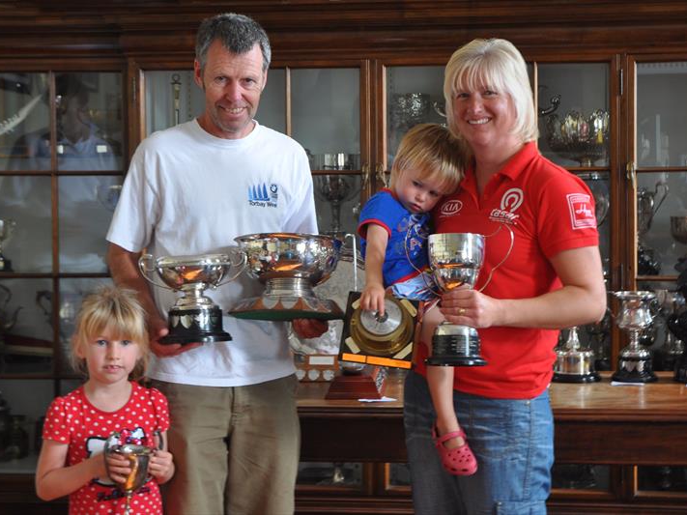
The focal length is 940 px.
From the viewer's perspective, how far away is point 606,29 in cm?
327

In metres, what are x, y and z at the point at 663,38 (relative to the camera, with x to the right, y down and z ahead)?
(1.11, -0.76, 3.28)

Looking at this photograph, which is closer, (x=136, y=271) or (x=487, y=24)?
(x=136, y=271)

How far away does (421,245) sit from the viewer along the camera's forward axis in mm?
1813

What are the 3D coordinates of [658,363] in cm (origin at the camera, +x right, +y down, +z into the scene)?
(115, 39, 344)

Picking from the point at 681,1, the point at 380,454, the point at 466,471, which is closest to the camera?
the point at 466,471

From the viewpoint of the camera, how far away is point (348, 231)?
3488 mm

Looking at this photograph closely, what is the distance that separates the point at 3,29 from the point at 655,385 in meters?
2.55

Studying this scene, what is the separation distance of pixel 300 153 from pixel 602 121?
168 cm

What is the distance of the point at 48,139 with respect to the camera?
355cm

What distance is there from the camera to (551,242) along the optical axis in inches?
61.6

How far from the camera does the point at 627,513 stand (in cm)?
335

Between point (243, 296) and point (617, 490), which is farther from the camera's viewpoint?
point (617, 490)

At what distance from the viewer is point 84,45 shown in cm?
345

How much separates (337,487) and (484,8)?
5.84ft

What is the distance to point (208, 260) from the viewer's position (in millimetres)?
1835

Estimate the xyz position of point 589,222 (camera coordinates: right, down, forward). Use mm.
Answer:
(407, -58, 1557)

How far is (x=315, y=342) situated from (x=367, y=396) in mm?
512

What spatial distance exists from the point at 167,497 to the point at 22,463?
1856 mm

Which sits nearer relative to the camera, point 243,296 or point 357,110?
point 243,296

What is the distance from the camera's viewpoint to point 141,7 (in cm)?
328

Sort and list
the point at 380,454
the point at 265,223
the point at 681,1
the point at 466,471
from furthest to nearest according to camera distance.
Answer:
the point at 681,1
the point at 380,454
the point at 265,223
the point at 466,471

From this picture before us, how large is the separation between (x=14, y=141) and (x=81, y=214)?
14.8 inches
